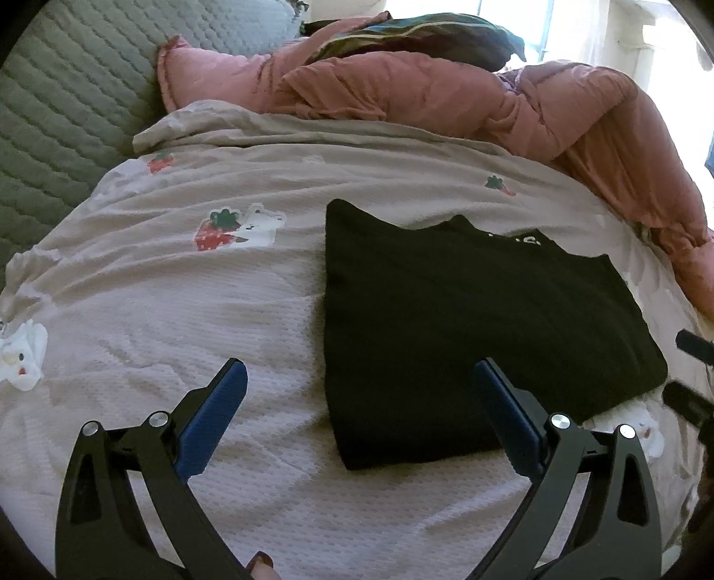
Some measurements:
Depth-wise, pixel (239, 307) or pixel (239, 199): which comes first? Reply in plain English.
Pixel (239, 307) is in front.
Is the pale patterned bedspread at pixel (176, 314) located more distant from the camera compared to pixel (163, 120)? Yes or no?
No.
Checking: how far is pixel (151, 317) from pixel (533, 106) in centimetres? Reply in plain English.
72.4 cm or so.
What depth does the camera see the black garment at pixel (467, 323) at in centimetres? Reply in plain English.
18.9 cm.
